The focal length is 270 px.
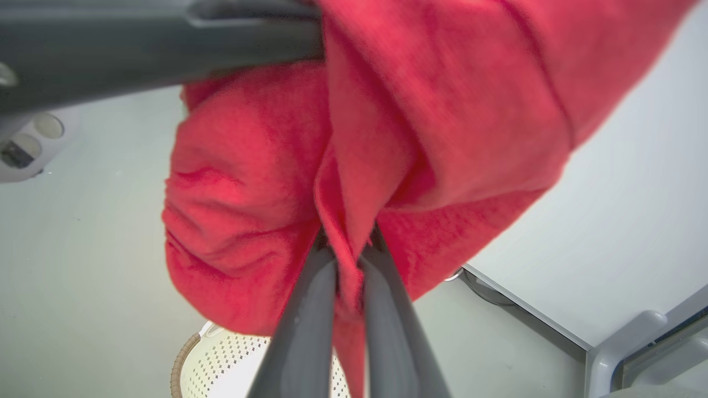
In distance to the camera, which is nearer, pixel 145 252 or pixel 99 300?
pixel 99 300

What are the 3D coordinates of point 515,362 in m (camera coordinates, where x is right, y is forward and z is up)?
(0.395, 0.633, -0.396)

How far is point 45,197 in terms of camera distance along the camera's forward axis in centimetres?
64.0

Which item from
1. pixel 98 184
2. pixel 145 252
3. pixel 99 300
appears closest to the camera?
pixel 99 300

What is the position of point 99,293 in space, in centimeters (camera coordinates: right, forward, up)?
(-52.7, 54.8, -20.2)

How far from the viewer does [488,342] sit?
2.163ft

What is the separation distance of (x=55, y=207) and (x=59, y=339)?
358 millimetres

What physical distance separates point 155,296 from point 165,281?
1.52 inches

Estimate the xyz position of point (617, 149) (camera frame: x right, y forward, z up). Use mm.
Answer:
(466, 455, 84)

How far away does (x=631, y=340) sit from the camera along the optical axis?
0.538 m

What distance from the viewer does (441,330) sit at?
0.660m

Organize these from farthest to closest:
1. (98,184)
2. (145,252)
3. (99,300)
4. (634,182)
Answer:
(98,184) > (145,252) > (99,300) > (634,182)

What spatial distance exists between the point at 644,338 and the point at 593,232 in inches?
9.90

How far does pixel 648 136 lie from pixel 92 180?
1.245 m

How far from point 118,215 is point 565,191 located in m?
1.060

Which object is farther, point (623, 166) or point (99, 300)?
point (99, 300)

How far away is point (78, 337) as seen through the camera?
0.481 meters

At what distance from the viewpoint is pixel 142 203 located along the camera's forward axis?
2.449 feet

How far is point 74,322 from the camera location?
19.59 inches

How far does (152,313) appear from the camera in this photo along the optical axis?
543 millimetres

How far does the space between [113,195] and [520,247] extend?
1.070 m

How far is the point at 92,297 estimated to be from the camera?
53.9cm

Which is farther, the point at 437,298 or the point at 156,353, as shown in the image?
the point at 437,298
